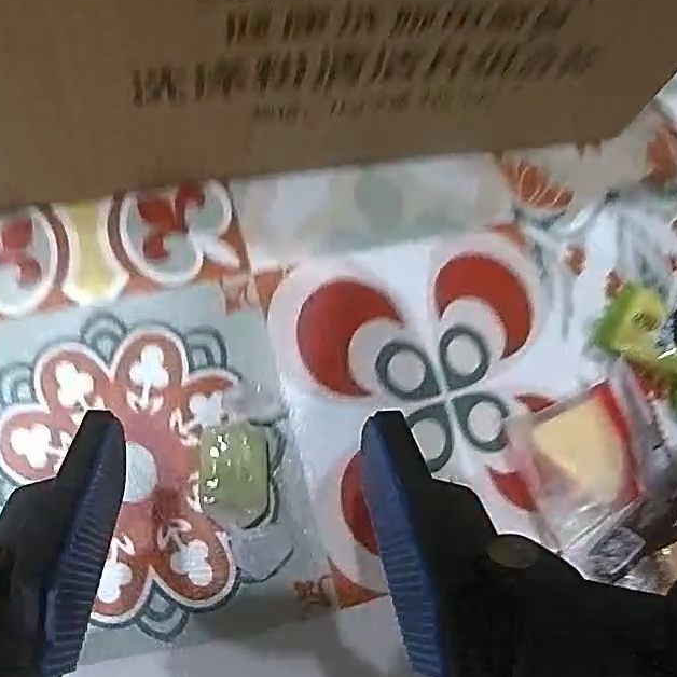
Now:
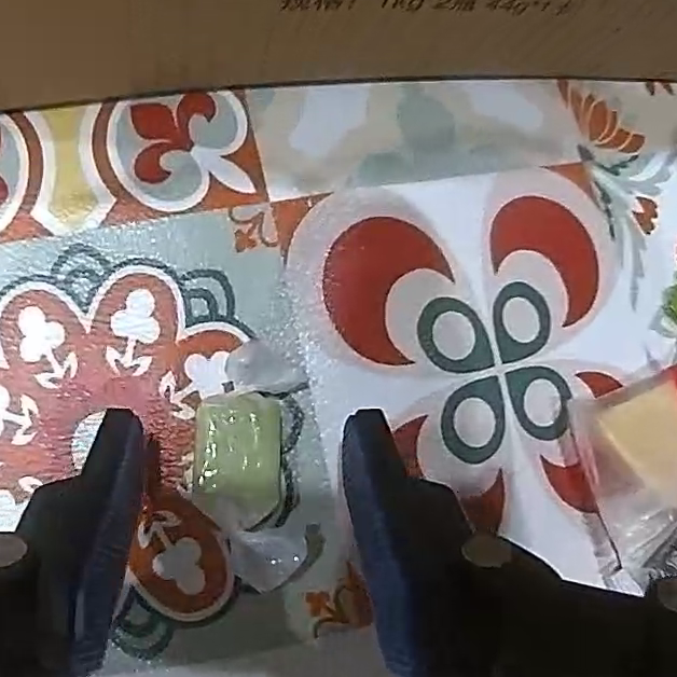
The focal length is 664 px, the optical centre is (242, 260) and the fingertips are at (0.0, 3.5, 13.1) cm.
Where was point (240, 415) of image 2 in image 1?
[235, 440]
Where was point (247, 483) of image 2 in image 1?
[242, 494]
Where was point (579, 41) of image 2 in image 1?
[504, 120]
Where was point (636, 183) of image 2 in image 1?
[566, 234]
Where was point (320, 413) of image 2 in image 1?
[299, 437]
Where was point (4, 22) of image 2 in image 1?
[36, 140]
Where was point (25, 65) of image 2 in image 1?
[51, 170]
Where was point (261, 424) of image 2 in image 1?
[251, 447]
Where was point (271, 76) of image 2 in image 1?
[249, 168]
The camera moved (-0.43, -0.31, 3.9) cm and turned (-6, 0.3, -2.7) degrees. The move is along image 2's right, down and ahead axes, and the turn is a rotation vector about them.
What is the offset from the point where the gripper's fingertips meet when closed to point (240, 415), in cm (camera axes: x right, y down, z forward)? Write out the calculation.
Same point in image 1: (235, 440)
Lens distortion: small
Without the rotation = (235, 440) rotated by (6, -0.3, 2.7) degrees = (225, 367)
Shift in y = 367 − 415 = -48 px
Pixels from centre = 367 − 260 = 107 px
Depth = (focal length × move down − pixels from centre × move ahead) ÷ shift = (664 × (-0.31) − 107 × 3.9) ÷ (-48) = (-205.84 − 417.3) ÷ (-48) = -623.14 ÷ (-48) = 13.0 cm
Right of the camera = (x − centre x) × depth ÷ focal length = (240 − 242) × 13.0 ÷ 664 = 0.0 cm
Down from the camera = (y − centre y) × depth ÷ focal length = (415 − 260) × 13.0 ÷ 664 = 3.0 cm
Offset = (right, down, depth) − fingertips = (0.0, 3.0, 13.0) − (0.0, 3.5, 13.1) = (0.0, -0.5, -0.1) cm
Between the fingers? yes
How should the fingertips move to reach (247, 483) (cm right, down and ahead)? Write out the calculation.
Same point in image 1: (242, 494)
Lens distortion: small
Without the rotation = (242, 494) rotated by (6, -0.3, 2.7) degrees = (229, 418)
Shift in y = 418 − 483 = -65 px
Pixels from centre = 418 − 260 = 158 px
Depth = (focal length × move down − pixels from centre × move ahead) ÷ shift = (664 × (-0.31) − 158 × 3.9) ÷ (-65) = (-205.84 − 616.2) ÷ (-65) = -822.04 ÷ (-65) = 12.6 cm
Right of the camera ≈ 0.1 cm
Down from the camera ≈ 4.4 cm
Offset = (right, down, depth) − fingertips = (0.1, 4.4, 12.6) − (0.0, 3.5, 13.1) = (0.1, 0.9, -0.5) cm
Between the fingers? yes
